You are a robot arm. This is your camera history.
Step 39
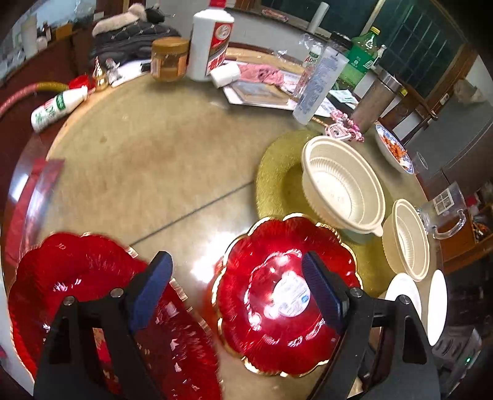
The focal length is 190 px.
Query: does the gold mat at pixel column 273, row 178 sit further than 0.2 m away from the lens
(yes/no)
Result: yes
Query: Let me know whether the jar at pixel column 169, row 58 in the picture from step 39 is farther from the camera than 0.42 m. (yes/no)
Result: no
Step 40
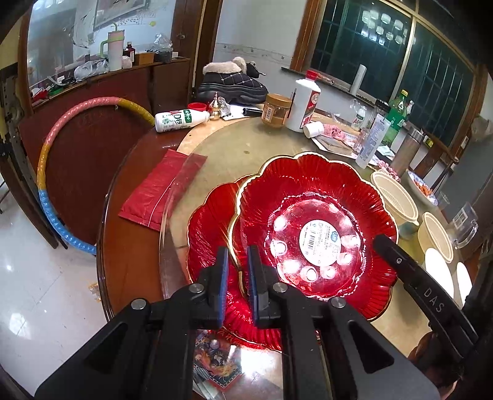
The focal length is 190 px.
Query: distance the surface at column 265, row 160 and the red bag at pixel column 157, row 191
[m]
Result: 0.232 m
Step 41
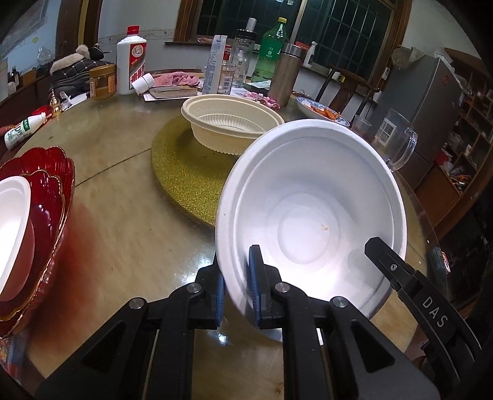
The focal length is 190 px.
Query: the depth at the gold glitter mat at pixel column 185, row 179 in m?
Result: 0.212 m
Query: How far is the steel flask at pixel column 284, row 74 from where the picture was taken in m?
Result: 0.411 m
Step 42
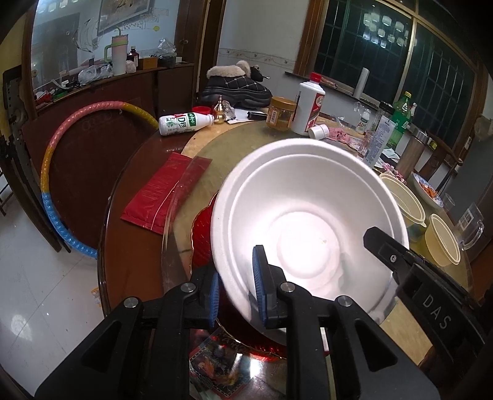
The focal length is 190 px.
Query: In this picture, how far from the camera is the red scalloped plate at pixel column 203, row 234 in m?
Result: 0.157 m
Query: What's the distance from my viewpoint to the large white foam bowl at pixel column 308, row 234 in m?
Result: 0.151 m
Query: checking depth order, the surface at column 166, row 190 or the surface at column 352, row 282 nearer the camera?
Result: the surface at column 352, row 282
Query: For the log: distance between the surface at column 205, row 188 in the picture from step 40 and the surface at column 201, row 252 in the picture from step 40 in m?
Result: 0.167 m
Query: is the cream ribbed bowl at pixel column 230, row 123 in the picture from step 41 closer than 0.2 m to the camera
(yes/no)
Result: no
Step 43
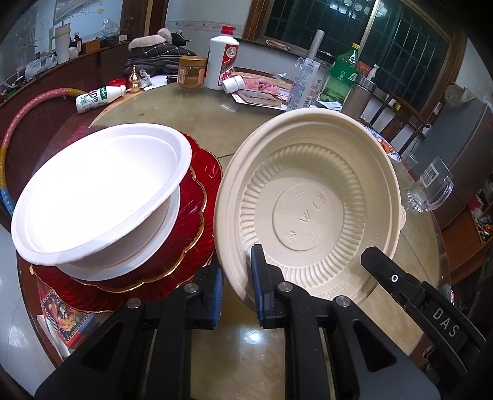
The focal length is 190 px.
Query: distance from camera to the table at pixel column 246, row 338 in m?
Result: 0.157 m
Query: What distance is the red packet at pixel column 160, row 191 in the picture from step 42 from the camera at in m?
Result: 0.277 m
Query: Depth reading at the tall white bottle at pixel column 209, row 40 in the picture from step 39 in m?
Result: 0.244 m
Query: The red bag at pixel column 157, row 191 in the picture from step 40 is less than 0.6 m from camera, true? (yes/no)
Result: yes
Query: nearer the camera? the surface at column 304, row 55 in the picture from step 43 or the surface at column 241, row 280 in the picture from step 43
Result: the surface at column 241, row 280 in the picture from step 43
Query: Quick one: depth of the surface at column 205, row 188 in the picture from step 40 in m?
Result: 0.304 m
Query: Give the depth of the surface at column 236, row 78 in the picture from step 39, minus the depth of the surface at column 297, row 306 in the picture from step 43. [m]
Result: 0.243 m
